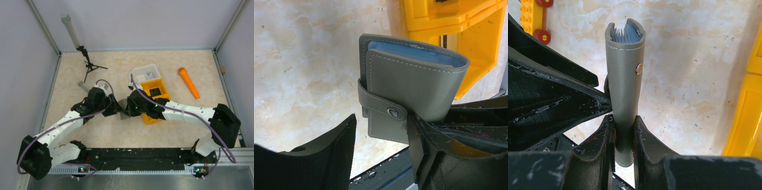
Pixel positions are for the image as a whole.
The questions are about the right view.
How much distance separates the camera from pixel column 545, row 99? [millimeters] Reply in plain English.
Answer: From the viewpoint of this photo, pixel column 545, row 99 is 111 millimeters away.
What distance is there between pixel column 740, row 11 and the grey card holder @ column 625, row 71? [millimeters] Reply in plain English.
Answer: The vector from pixel column 740, row 11 to the grey card holder @ column 625, row 71 has a length of 175 millimeters.
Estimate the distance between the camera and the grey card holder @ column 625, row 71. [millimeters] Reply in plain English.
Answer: The grey card holder @ column 625, row 71 is at a depth of 96 millimeters.
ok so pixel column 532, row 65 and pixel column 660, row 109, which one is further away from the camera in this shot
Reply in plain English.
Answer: In terms of distance to the camera, between pixel column 532, row 65 and pixel column 660, row 109 the larger belongs to pixel column 660, row 109.
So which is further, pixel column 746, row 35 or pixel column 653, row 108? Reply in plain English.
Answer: Of pixel column 746, row 35 and pixel column 653, row 108, the more distant from the viewpoint is pixel column 653, row 108.
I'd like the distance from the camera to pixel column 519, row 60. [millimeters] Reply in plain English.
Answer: Measured from the camera, pixel column 519, row 60 is 92 millimeters away.
